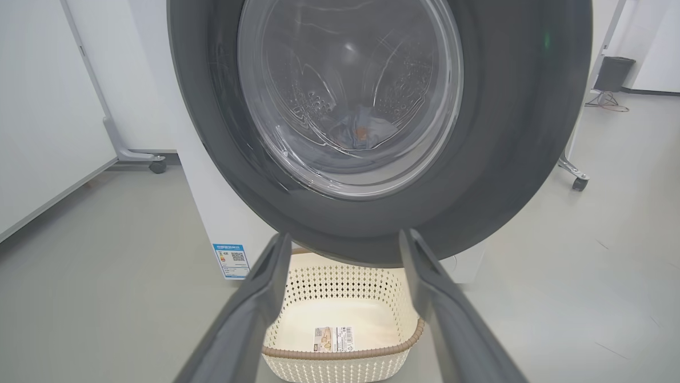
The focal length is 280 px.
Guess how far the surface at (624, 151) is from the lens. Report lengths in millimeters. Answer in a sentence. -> From the lens, the surface at (624, 151) is about 1505 millimeters away.
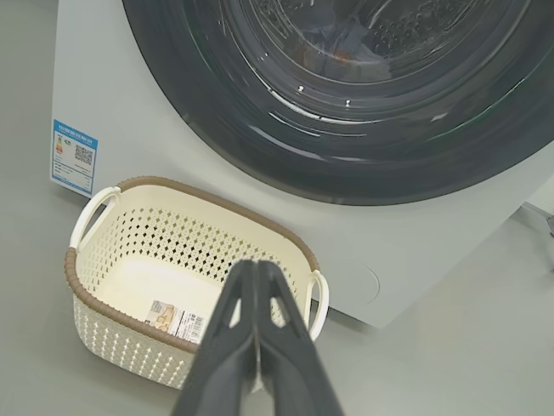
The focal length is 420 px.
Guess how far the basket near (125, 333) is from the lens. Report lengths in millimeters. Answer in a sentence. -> From the lens, the basket near (125, 333) is about 413 millimeters away.
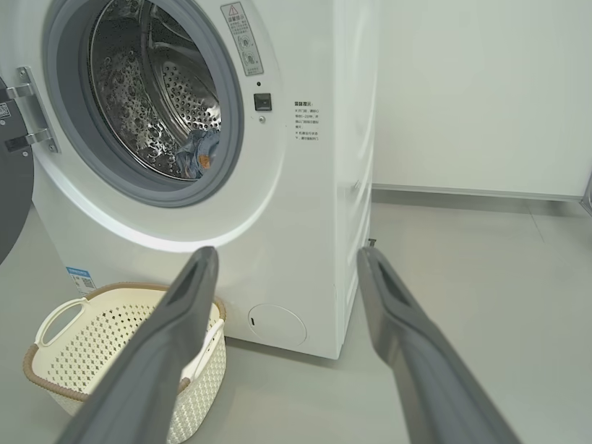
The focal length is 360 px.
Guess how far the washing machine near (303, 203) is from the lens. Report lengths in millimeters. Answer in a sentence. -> From the lens, the washing machine near (303, 203) is about 490 millimeters away.
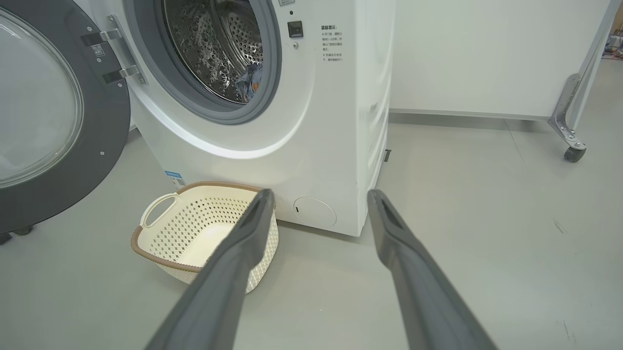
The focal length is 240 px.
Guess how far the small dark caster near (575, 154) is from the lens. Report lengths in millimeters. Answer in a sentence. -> From the lens, the small dark caster near (575, 154) is about 721 millimeters away.
